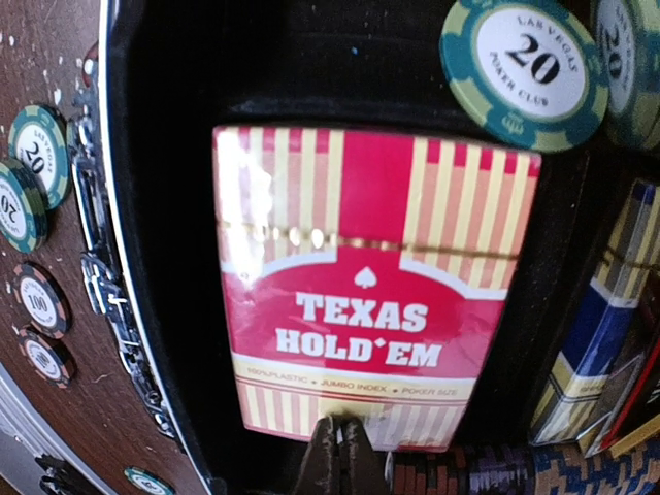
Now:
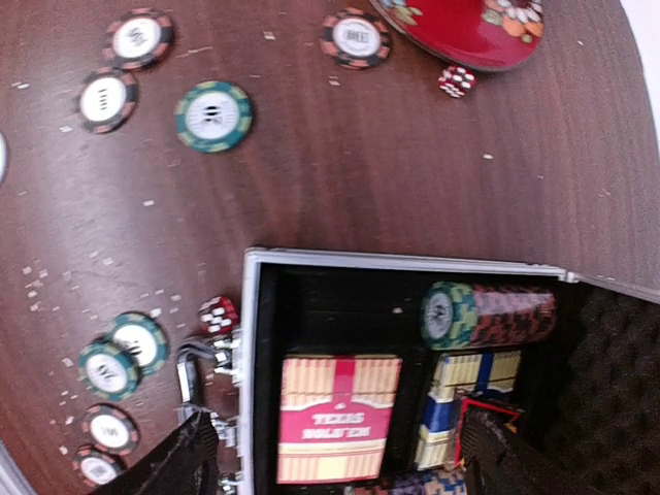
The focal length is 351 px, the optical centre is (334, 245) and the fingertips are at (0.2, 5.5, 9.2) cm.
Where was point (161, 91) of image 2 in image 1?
out of view
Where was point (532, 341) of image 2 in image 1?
out of view
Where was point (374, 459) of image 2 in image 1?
[446, 418]
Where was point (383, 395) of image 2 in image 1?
[484, 262]
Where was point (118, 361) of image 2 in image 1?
[11, 186]
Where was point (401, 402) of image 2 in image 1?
[525, 290]
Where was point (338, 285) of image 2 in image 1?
out of view
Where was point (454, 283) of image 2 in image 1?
out of view
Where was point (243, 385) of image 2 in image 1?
[111, 192]
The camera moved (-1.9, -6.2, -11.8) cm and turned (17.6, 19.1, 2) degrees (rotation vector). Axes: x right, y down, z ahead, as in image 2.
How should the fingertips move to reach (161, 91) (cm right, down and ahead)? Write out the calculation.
In image 1: out of view, so can't triangulate
Estimated depth ≈ 16.6 cm
Right of the camera ≈ -9.7 cm
Down from the camera ≈ -8.6 cm
From the fingertips = (right, down, depth) - fingertips = (-9.7, -8.6, 16.6) - (0.2, 5.5, 9.2) = (-9.9, -14.1, 7.4) cm
Between the fingers? no
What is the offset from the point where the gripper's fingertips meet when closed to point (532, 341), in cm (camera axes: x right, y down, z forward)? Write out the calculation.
In image 1: out of view, so can't triangulate
Estimated depth ≈ 19.7 cm
Right of the camera ≈ 12.9 cm
Down from the camera ≈ 6.3 cm
From the fingertips = (right, down, depth) - fingertips = (12.9, 6.3, 19.7) - (0.2, 5.5, 9.2) = (12.7, 0.8, 10.5) cm
Between the fingers? no
